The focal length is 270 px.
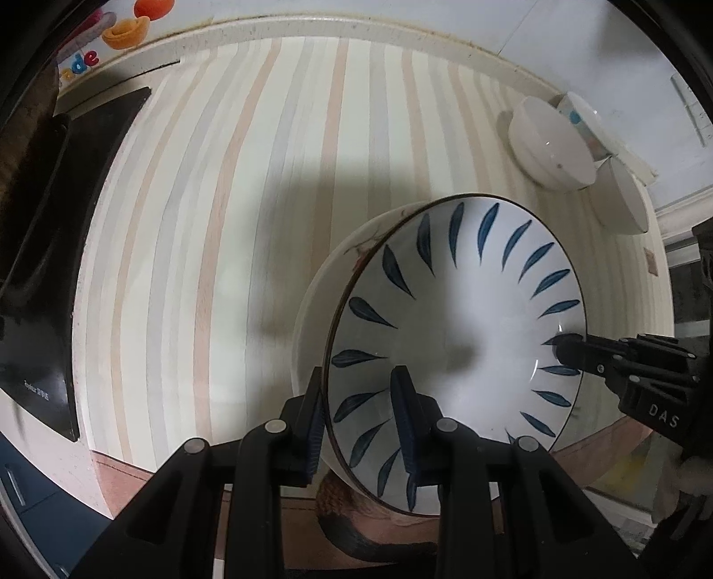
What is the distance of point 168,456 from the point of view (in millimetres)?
145

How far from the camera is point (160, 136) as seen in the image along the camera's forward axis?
6.89 inches

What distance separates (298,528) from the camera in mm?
152

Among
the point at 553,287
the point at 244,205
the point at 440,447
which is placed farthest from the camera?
the point at 244,205

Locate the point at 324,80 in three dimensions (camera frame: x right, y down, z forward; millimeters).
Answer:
(-35, -225, 207)

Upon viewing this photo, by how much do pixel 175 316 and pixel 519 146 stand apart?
33.7 centimetres

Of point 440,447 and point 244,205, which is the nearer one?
point 440,447

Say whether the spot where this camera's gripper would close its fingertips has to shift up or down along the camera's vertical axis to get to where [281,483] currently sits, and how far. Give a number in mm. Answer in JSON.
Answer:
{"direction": "down", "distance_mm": 18}

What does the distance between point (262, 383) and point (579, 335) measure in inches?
8.75

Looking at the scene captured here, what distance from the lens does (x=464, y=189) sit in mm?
212

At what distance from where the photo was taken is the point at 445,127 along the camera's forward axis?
22.0 centimetres

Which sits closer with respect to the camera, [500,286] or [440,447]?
[440,447]

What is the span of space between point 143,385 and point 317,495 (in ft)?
0.501

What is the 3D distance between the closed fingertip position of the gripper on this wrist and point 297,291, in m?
0.075

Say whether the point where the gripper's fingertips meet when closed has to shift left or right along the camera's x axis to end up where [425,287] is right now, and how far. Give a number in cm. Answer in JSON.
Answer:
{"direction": "right", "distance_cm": 3.9}

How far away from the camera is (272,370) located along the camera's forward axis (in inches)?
6.65

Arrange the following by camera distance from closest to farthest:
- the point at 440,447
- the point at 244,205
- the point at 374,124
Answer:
the point at 440,447 → the point at 244,205 → the point at 374,124

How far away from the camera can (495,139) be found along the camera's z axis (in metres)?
0.231

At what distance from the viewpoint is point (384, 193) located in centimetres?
19.8

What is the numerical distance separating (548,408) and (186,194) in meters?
0.315

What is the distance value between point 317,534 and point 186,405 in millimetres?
140

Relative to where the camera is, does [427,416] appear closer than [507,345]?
Yes

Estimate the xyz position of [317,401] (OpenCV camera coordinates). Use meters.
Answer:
(-0.015, 0.036, 0.095)

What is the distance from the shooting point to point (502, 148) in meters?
0.230

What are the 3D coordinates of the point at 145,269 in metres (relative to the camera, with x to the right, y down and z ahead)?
(-0.163, -0.025, 0.162)

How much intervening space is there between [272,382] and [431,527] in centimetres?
18.2

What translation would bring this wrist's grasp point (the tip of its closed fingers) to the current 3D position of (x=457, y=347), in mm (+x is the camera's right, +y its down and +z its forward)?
(64, -6, 36)
